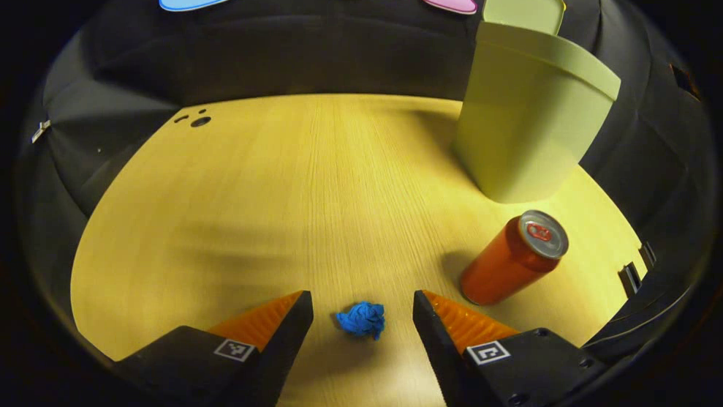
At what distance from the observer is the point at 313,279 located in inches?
8.32

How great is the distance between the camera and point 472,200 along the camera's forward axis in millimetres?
310

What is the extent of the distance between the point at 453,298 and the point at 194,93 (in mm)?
725

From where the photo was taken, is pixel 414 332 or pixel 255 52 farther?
pixel 255 52

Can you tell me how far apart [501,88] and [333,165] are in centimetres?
27.4

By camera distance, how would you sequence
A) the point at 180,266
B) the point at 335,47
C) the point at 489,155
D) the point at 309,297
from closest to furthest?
the point at 309,297 → the point at 180,266 → the point at 489,155 → the point at 335,47

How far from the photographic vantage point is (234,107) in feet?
1.556

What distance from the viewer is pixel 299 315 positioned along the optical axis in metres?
0.120

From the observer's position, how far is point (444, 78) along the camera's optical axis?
0.508 m

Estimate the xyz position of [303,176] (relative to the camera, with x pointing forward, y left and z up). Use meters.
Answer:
(0.314, 0.081, 0.042)

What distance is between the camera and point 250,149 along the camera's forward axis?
350 mm

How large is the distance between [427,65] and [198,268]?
2.129ft

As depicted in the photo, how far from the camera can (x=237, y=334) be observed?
0.265 feet

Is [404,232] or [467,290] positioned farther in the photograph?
[404,232]

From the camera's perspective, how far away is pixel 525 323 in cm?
17.6

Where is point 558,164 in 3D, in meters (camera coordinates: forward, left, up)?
(0.246, -0.288, 0.059)

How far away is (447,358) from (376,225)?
200 mm

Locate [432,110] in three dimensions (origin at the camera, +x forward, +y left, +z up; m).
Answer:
(0.530, -0.181, 0.266)

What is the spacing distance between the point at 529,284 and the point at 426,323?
11.0cm

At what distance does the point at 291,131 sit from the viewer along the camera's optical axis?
0.398 m

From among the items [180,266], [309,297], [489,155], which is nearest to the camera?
[309,297]

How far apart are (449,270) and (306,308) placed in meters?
0.159

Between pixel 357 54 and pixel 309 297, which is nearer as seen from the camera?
pixel 309 297
